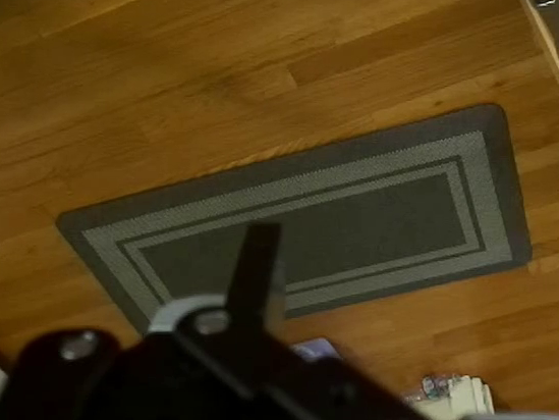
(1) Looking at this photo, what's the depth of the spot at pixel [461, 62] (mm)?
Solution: roughly 1410 mm
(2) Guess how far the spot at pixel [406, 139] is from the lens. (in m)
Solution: roughly 1.539 m
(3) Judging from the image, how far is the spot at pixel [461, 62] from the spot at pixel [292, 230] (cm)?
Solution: roughly 55.8 cm
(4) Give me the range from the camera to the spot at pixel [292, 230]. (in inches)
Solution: roughly 67.9 in
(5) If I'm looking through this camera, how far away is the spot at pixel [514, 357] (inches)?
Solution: roughly 80.4 in
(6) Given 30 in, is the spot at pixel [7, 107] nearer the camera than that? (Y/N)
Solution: N
